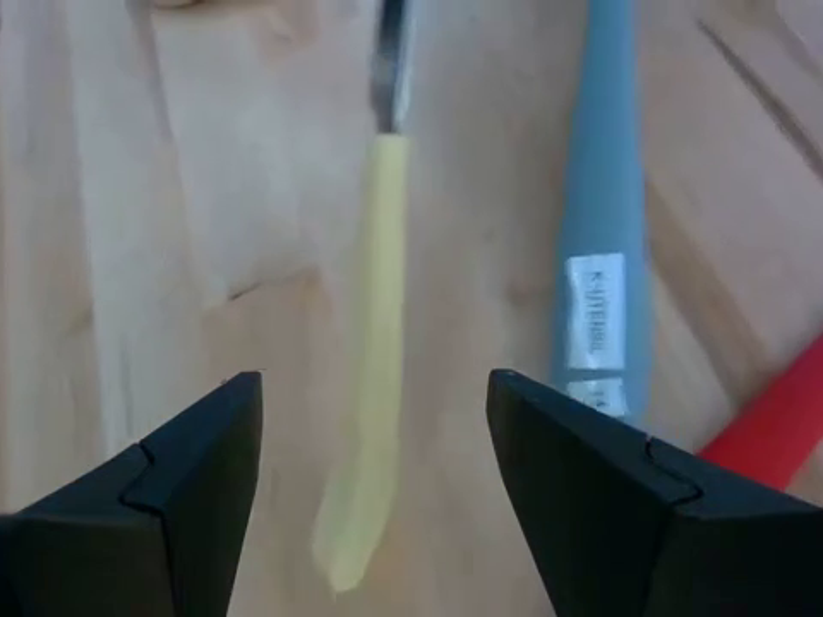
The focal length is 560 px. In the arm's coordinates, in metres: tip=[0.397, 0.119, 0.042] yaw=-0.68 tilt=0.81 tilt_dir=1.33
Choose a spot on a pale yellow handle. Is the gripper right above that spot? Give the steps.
Pale yellow handle: at (360, 489)
Going straight down, the gripper lands at: (445, 430)
Error right in the image ≈ -0.024 m
Error up in the image ≈ -0.014 m
Image right, in the arm's axes = (cos(yaw), sin(yaw)) = (cos(-0.68), sin(-0.68)) = (0.778, -0.629)
Image up, in the arm's axes = (-sin(yaw), cos(yaw)) = (0.629, 0.778)
Move = error right × image right + error up × image up = -0.024 × (0.778, -0.629) + (-0.014) × (0.629, 0.778) = (-0.027, 0.004) m
Target = tip + move = (0.397, 0.119) + (-0.027, 0.004) = (0.370, 0.123) m
Length of the move = √((-0.027)² + 0.004²) = 0.027 m
Lined up (within 0.02 m)? 0.027 ≥ 0.02, so no
